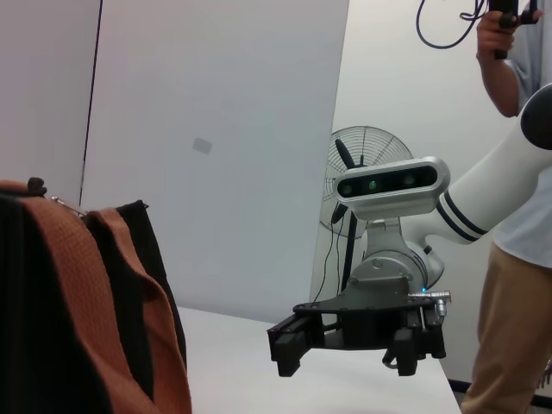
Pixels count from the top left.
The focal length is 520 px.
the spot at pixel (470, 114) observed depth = 2358 millimetres
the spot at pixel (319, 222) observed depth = 811 millimetres
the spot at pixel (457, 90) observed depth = 2357 millimetres
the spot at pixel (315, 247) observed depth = 817 millimetres
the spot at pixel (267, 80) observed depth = 807 millimetres
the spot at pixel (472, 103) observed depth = 2356 millimetres
